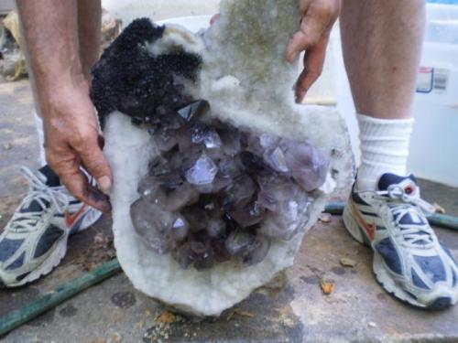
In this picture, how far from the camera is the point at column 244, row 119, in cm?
Close to 91.9 cm.
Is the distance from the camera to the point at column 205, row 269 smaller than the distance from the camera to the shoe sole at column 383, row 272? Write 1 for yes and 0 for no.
1
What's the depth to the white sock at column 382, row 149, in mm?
Close to 1194 mm.
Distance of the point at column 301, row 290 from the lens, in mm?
1110 mm.
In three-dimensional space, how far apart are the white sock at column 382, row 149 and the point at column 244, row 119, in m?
roughly 0.353 m
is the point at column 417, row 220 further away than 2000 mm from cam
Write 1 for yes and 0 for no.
0
